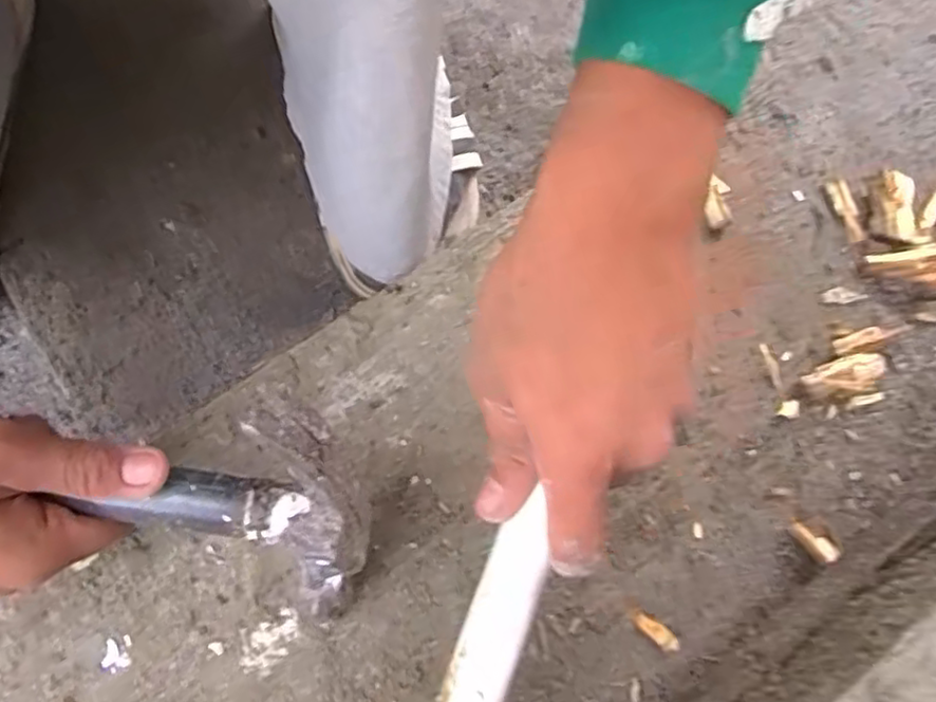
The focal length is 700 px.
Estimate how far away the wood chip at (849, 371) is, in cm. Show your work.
Edges: (801, 377), (883, 377)
Real size ≈ 4.6 cm
Size in the image = 883 - 801 = 82 px
Distance from the camera = focal length × real size / size in the image = 700 × 4.6 / 82 = 39.3 cm
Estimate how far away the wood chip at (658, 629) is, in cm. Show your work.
Edges: (633, 611), (678, 651)
Real size ≈ 3.0 cm
Size in the image = √((678 - 633)² + (651 - 611)²) = 60 px
Distance from the camera = focal length × real size / size in the image = 700 × 3.0 / 60 = 35.0 cm
